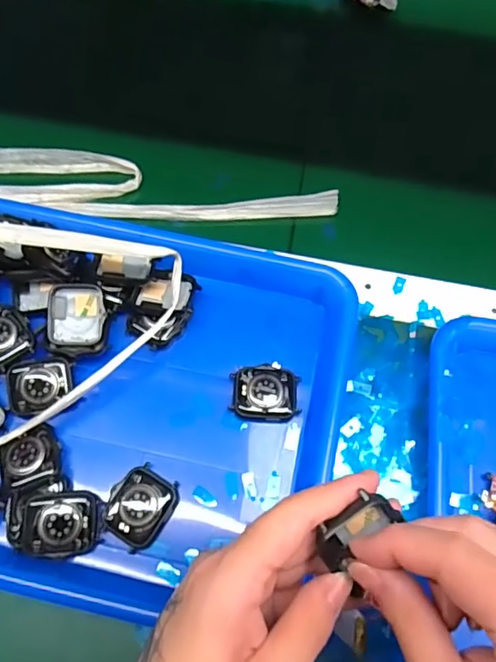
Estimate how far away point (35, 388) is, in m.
0.348
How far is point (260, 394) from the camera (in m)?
0.358
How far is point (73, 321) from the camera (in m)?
0.361
